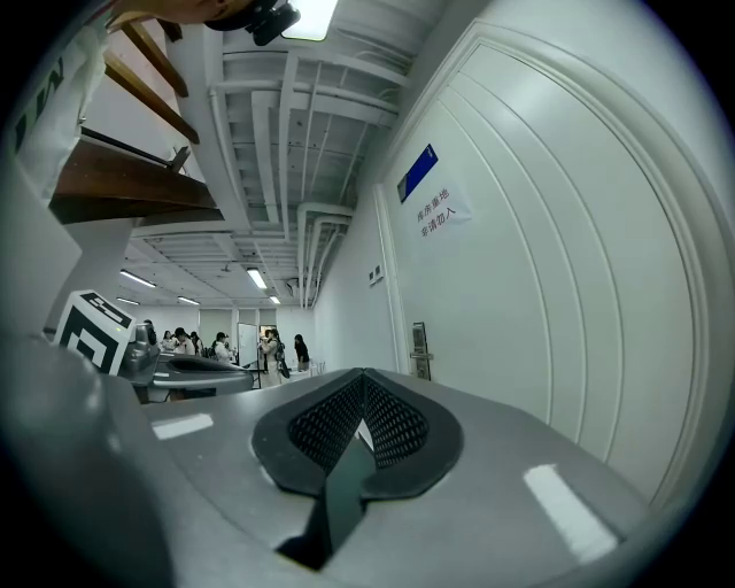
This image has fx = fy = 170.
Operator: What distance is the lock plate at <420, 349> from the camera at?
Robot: The lock plate at <420, 349> sits about 0.68 meters away.
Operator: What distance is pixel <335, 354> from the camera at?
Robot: Pixel <335, 354> sits about 2.24 meters away.
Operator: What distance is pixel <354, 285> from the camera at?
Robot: Pixel <354, 285> sits about 1.51 meters away.
